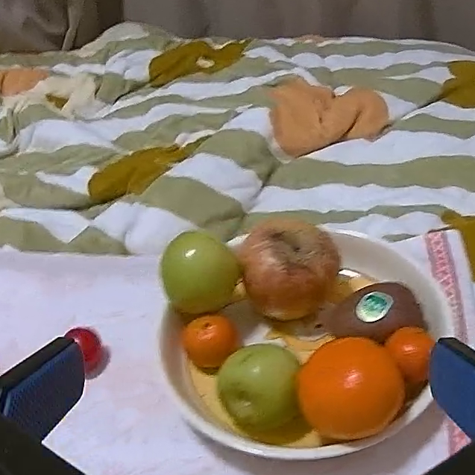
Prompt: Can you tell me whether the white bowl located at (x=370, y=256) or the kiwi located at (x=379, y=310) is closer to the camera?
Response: kiwi

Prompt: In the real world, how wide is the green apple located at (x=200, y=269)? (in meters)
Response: 0.054

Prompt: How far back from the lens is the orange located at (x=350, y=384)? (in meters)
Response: 0.282

